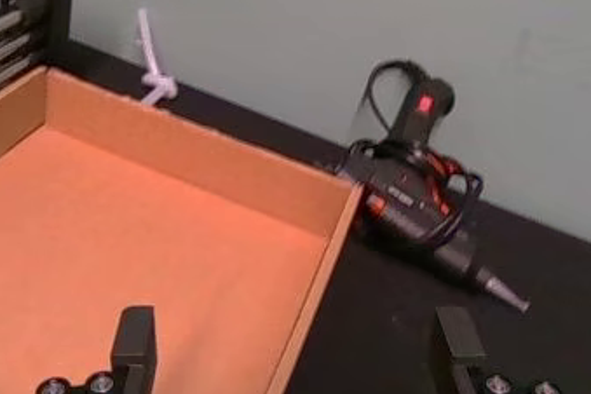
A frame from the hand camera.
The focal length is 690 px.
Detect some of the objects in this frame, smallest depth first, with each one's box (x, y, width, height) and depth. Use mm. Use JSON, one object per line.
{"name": "black heat gun", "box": [338, 61, 190, 251], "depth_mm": 377}
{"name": "white zip tie", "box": [138, 7, 40, 99], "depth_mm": 473}

